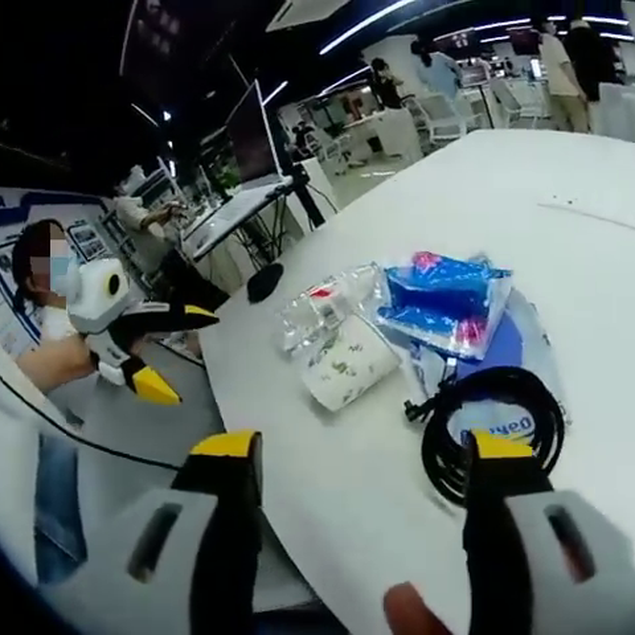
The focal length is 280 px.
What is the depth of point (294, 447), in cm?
25.3
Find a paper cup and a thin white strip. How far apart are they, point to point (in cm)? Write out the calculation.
Paper cup: at (357, 356), depth ≈ 23.9 cm
Thin white strip: at (345, 78), depth ≈ 390.8 cm
Gap across the image ≈ 441.7 cm
Depth gap = 390.8 - 23.9 = 366.9 cm
Distance = √(gap across the image² + depth gap²) = √(441.7² + 366.9²) = 574.2 cm
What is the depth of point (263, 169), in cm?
57.4
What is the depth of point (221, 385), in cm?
37.3
